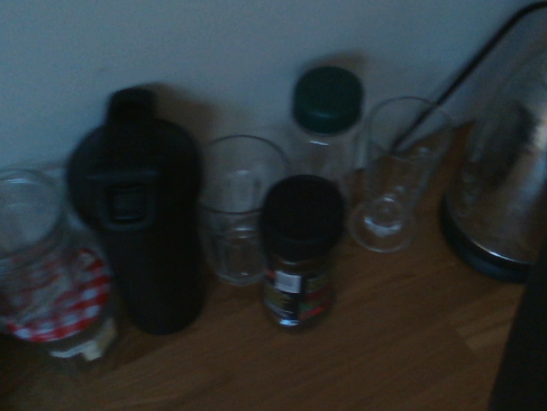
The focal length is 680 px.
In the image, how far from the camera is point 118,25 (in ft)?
1.596

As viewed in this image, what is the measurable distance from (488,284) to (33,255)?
414 millimetres

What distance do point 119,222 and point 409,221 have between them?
1.092ft

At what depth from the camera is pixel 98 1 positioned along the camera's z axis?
467 millimetres

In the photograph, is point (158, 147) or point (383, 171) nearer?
point (158, 147)

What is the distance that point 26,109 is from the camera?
505 millimetres

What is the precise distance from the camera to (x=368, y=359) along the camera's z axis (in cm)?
60.8

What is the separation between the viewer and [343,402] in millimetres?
584

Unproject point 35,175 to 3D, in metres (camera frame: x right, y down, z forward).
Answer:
(-0.179, -0.022, 0.527)

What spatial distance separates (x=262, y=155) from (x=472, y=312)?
9.81 inches

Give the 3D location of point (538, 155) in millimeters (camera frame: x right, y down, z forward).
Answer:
(216, -41, 551)

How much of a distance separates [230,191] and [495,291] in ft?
0.915

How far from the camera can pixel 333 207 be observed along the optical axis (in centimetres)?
50.2

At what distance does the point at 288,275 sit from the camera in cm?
52.5

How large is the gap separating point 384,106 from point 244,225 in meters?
0.169

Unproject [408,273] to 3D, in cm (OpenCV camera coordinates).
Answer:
(13.2, 6.7, 66.2)

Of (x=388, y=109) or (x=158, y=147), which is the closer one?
(x=158, y=147)

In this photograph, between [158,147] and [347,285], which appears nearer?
[158,147]

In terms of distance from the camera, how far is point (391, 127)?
630 mm

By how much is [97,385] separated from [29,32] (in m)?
0.298

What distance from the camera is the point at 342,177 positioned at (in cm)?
62.6
